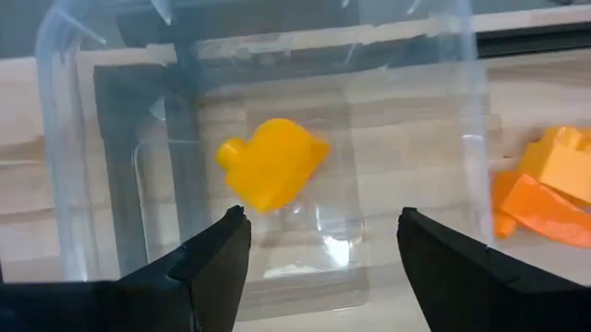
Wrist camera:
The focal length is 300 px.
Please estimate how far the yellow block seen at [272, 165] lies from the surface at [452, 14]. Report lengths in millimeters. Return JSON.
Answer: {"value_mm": 144}
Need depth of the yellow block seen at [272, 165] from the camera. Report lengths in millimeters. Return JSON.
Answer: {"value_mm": 225}
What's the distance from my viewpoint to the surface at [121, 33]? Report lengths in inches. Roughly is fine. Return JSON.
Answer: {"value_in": 6}
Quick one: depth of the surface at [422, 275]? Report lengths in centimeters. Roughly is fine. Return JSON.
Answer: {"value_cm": 9}
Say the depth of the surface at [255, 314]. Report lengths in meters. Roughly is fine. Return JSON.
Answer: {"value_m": 0.28}
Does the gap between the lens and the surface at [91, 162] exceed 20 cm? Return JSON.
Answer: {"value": true}
